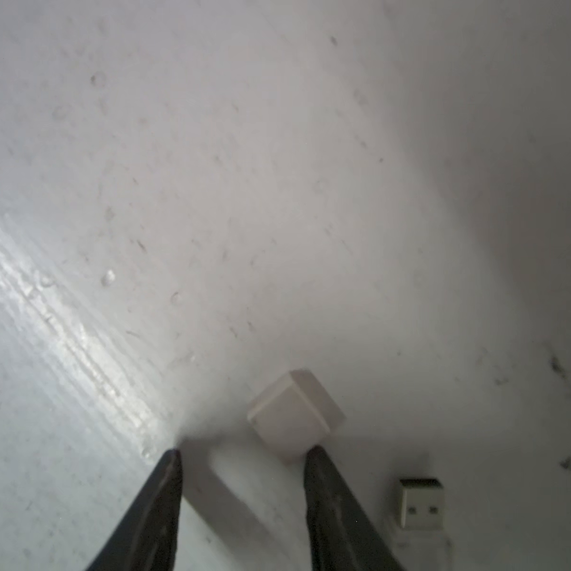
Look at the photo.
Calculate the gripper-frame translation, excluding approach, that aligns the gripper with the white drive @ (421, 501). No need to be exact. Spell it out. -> right five centimetres; down one centimetre
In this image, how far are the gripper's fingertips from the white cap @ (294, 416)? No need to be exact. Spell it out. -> two centimetres
